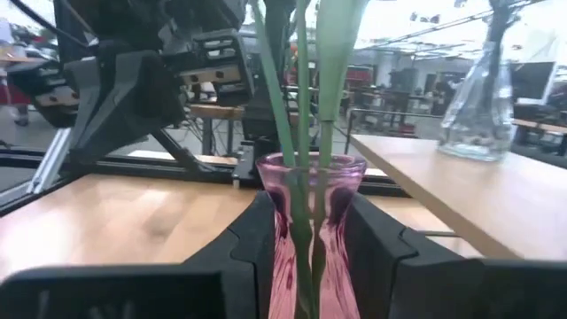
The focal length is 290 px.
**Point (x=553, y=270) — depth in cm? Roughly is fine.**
Close to 4 cm.

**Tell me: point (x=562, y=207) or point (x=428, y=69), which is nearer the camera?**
Pretty sure it's point (x=562, y=207).

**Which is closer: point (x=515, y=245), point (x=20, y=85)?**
Point (x=515, y=245) is nearer.

